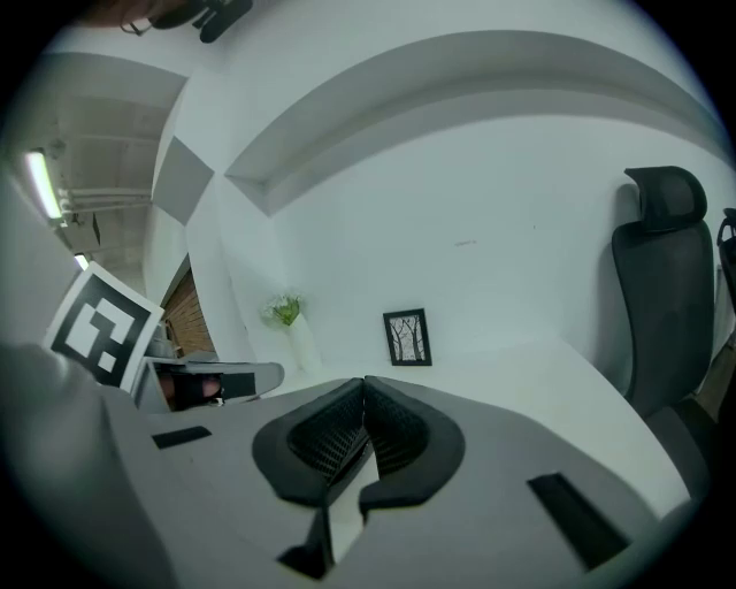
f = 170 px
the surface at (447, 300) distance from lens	398 millimetres
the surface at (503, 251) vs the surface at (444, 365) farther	the surface at (444, 365)
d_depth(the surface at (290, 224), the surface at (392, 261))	97 millimetres
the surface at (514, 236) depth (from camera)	315 millimetres
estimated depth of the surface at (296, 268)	550 millimetres
